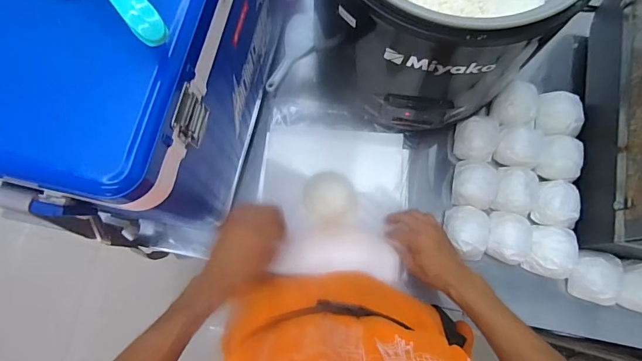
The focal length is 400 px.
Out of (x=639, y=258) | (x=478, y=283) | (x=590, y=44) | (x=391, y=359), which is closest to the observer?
(x=391, y=359)

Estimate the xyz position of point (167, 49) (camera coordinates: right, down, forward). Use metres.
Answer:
(-0.141, -0.120, 0.363)

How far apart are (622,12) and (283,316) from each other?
74.8cm

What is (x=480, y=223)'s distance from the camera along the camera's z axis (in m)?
0.670

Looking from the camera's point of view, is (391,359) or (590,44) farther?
(590,44)

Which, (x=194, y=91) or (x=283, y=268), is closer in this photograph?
(x=194, y=91)

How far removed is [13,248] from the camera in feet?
6.462

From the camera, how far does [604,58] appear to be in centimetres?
71.3

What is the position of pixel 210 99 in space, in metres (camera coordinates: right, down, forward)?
(-0.123, -0.091, 0.442)

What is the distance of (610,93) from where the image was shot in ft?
2.214

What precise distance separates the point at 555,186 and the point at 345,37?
443 millimetres

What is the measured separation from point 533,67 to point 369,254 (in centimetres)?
63.5

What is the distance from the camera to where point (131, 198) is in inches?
13.94

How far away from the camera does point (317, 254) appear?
0.614 meters

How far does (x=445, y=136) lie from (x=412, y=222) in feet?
0.743

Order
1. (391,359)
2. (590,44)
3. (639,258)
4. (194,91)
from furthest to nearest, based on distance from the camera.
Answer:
(590,44)
(639,258)
(194,91)
(391,359)

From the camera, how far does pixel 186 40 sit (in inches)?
14.54

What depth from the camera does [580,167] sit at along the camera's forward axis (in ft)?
2.273

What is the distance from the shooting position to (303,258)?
0.606 m

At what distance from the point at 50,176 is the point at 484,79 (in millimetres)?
664

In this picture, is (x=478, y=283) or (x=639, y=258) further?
(x=639, y=258)

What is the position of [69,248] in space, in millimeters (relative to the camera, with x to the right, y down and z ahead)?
(-1368, 372, 2158)

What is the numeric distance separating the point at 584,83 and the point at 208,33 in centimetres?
71.9
